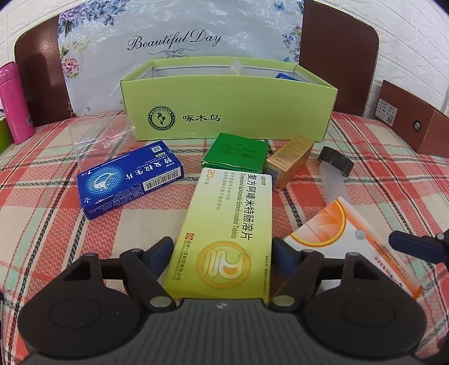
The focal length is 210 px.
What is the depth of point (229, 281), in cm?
11.6
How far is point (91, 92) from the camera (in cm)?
33.7
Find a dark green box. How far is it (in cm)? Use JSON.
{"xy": [238, 153], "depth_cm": 21.7}
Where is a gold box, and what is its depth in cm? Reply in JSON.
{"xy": [289, 164], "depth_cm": 19.4}
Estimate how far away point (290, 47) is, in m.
0.314
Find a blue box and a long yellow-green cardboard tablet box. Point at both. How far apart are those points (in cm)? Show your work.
Blue box: pixel (130, 180), depth ≈ 18.5 cm
Long yellow-green cardboard tablet box: pixel (229, 233), depth ≈ 13.8 cm
Offset across the image ≈ 9.9 cm
Depth offset = 18.5 − 13.8 = 4.7 cm
Distance = √(offset across the image² + depth offset²) = √(9.9² + 4.7²) = 11.0 cm
